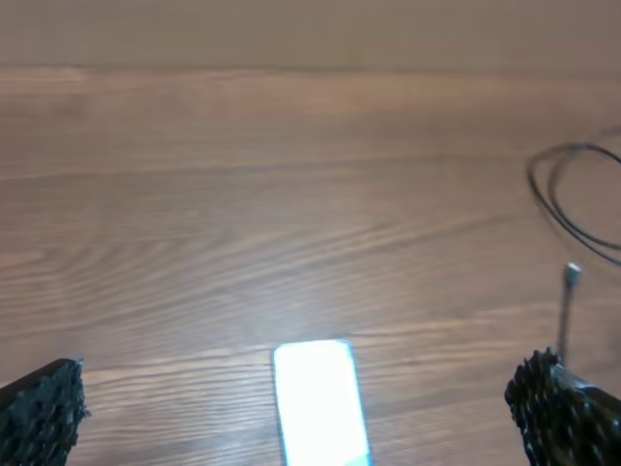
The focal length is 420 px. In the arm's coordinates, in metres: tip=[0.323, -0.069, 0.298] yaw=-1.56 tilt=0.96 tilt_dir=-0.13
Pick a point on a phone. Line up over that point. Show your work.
Phone: at (315, 370)
Where the gripper would land: (215, 435)
Gap right in the picture ≈ 0.089 m
Gap up in the picture ≈ 0.057 m
Picture right, in the arm's axes = (cos(yaw), sin(yaw)) = (cos(-1.56), sin(-1.56)) = (0.011, -1.000)
Picture up, in the arm's axes = (-sin(yaw), cos(yaw)) = (1.000, 0.011)
Move = gap right × picture right + gap up × picture up = 0.089 × (0.011, -1.000) + 0.057 × (1.000, 0.011) = (0.058, -0.088) m
Goal = tip + move = (0.323, -0.069) + (0.058, -0.088) = (0.381, -0.157) m
Length of the move = √(0.058² + (-0.088)²) = 0.105 m
Lined up to begin with (within 0.02 m)? 0.105 ≥ 0.02, so no
